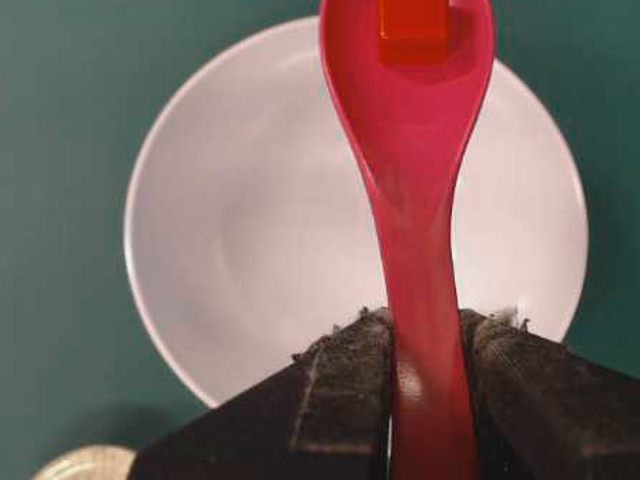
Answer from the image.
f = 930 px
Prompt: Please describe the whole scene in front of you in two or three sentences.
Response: My dark gripper fingers are holding a red spoon by its handle, with a small orange-red block in the spoon's scoop. Below it is a round, whitish bowl that looks empty, resting on a dark green surface. Part of a pale, rounded object shows at the bottom left edge.

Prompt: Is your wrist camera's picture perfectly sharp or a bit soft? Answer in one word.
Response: Soft

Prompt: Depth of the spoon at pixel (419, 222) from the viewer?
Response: 15.3 centimetres from the camera.

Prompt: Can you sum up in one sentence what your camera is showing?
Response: My gripper is holding a red spoon carrying a small orange-red block above a whitish bowl on a green surface.

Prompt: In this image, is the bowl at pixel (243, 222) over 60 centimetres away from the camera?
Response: No.

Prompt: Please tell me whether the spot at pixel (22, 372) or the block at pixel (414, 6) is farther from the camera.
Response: The spot at pixel (22, 372) is further.

